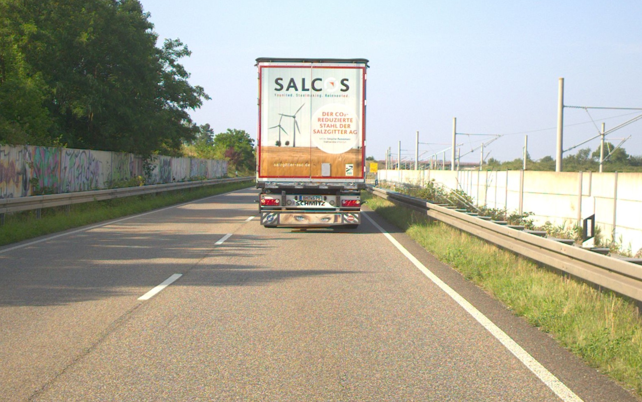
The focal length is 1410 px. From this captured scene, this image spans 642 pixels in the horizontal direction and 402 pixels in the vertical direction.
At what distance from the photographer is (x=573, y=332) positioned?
12724mm

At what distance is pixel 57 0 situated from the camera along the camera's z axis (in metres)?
59.0

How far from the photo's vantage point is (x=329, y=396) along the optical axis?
31.3 ft

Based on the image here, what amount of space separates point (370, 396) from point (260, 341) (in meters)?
2.96

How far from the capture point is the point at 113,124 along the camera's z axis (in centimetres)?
6113

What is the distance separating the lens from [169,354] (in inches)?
457

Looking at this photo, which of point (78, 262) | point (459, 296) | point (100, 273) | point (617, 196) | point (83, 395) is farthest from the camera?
point (617, 196)

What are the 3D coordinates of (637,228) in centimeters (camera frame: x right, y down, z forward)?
(1164, 101, 5164)

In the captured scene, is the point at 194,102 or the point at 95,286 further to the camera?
the point at 194,102

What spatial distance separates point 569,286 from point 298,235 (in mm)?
15099

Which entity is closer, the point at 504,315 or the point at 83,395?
the point at 83,395

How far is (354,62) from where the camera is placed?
31958 mm

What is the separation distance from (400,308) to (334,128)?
54.8 ft

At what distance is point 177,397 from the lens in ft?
31.0

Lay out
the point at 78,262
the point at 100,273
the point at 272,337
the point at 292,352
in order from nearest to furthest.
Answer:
the point at 292,352, the point at 272,337, the point at 100,273, the point at 78,262

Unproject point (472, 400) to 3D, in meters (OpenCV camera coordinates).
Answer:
(1.01, 1.32, 9.38)

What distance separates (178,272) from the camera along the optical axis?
20504 millimetres

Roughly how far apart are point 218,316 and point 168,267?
7049 mm

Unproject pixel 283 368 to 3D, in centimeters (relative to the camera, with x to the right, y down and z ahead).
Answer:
(-28, 127, 1079)

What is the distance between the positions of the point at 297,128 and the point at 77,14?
98.3 feet

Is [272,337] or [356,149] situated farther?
[356,149]

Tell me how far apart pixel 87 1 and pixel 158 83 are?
6.64 metres

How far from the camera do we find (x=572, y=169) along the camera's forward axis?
62.1 metres
